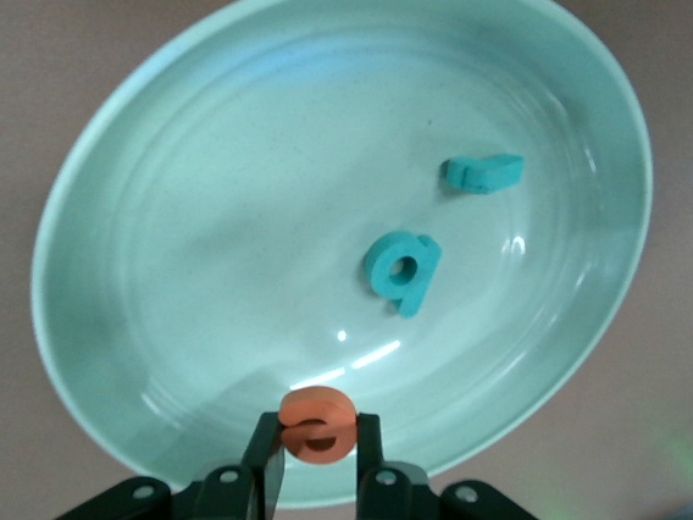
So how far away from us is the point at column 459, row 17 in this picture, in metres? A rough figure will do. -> Roughly 0.12 meters
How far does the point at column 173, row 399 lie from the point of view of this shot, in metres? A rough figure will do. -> Roughly 0.17 meters
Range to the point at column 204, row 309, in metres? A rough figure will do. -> Roughly 0.16 meters
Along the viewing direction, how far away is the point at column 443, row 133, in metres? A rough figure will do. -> Roughly 0.15 meters
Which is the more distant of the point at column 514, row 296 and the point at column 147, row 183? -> The point at column 514, row 296
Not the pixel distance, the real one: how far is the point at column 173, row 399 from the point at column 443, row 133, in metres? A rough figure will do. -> Roughly 0.13 meters
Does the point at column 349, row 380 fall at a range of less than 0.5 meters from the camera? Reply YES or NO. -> YES
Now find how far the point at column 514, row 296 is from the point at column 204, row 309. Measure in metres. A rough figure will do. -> Roughly 0.12 meters
